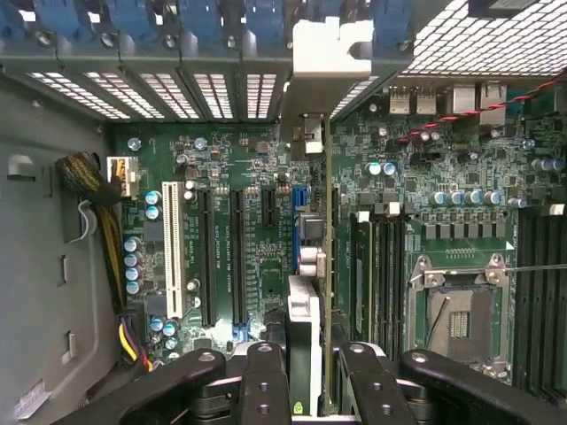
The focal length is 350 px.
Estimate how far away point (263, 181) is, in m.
0.231
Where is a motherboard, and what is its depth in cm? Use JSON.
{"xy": [426, 204], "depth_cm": 24.2}
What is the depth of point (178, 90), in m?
0.153
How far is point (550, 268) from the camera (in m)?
0.251
